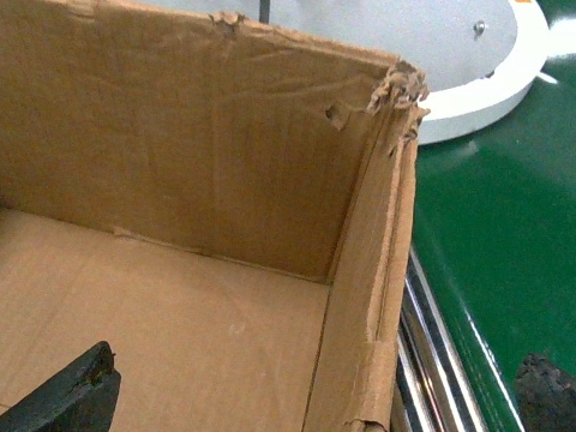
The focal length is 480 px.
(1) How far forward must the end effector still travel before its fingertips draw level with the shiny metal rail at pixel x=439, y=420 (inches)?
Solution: 5.8 in.
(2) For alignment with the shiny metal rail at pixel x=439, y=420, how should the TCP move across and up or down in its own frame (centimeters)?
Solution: Right by 10.1 cm, down by 19.1 cm.
